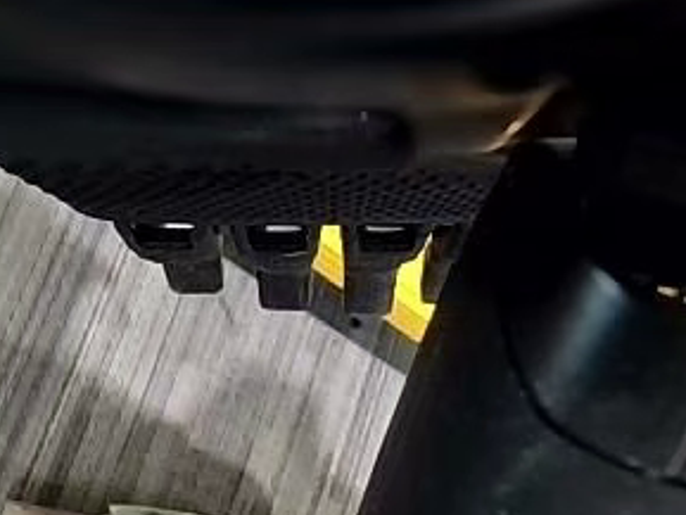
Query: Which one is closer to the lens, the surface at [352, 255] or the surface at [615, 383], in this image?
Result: the surface at [615, 383]
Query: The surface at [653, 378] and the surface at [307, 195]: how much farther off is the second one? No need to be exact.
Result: approximately 34 mm
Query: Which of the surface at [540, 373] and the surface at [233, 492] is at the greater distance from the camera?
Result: the surface at [233, 492]
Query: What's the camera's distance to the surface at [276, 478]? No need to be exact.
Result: approximately 661 mm
